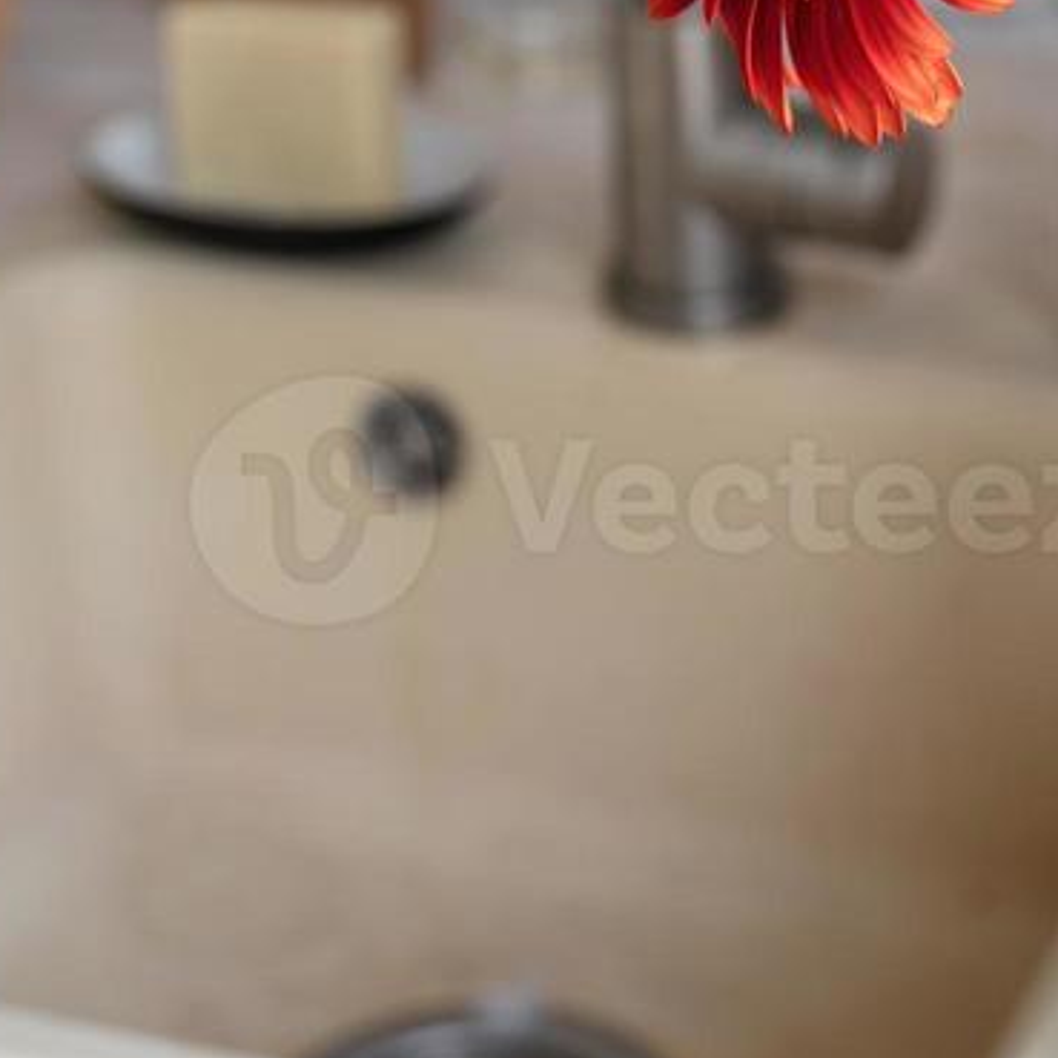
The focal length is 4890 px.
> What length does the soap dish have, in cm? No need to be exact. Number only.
11
